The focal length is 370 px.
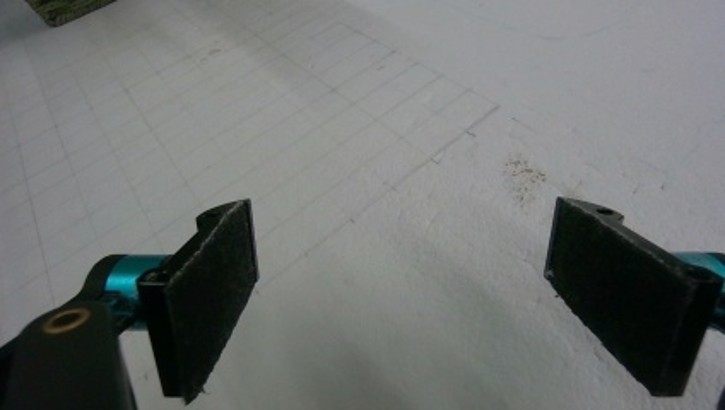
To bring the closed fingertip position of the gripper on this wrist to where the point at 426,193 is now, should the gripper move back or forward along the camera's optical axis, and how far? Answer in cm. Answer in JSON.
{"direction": "forward", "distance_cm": 4.8}

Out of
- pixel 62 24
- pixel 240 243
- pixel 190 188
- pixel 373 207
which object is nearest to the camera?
pixel 240 243

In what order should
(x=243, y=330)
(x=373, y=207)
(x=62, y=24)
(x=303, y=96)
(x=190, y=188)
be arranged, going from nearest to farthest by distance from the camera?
(x=243, y=330) → (x=373, y=207) → (x=190, y=188) → (x=303, y=96) → (x=62, y=24)

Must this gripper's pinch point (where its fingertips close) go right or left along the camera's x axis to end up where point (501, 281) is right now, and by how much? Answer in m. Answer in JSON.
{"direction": "right", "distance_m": 0.041}

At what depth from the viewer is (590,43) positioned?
0.202 m

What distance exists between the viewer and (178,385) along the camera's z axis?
0.217 feet

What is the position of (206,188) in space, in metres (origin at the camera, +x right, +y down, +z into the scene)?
(-0.077, -0.008, 0.184)

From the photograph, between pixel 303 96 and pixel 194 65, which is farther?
pixel 194 65

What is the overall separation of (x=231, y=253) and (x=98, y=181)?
0.159m

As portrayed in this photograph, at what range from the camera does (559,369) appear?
0.371 ft

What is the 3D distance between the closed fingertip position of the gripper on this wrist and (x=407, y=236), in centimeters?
3.9

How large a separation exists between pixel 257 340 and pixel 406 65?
0.167 meters

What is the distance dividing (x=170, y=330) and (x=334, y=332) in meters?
0.075

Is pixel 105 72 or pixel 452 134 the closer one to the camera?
pixel 452 134

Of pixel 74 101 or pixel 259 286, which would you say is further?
pixel 74 101

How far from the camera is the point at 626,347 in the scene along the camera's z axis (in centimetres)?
7.2

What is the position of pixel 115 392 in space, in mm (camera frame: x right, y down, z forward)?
(-29, 22, 44)

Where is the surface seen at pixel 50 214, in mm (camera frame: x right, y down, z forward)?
(-162, 5, 192)

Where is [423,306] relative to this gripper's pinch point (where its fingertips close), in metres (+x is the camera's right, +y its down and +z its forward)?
(0.013, 0.030, 0.019)

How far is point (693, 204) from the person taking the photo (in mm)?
138

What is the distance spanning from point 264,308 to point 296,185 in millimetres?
60

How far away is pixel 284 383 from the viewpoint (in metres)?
0.124

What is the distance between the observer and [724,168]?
145mm

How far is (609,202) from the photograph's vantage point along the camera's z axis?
14.4 cm

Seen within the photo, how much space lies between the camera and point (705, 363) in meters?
0.108

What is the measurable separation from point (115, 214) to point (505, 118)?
197 mm

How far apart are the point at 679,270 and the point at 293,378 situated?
109mm
